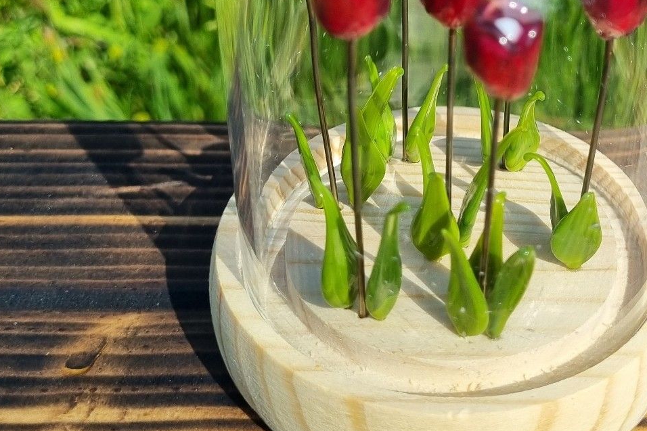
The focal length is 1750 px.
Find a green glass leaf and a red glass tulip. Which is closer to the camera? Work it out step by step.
Green glass leaf: pixel (432, 209), depth ≈ 33.6 cm
Red glass tulip: pixel (503, 47), depth ≈ 29.9 cm
Comparison: 29.9 < 33.6
Answer: red glass tulip
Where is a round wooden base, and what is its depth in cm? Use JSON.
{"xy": [418, 354], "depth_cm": 31.9}
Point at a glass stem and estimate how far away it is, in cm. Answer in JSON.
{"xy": [356, 179], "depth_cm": 31.9}
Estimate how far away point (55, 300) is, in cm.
34.9
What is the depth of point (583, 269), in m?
0.345
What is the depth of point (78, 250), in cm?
36.4
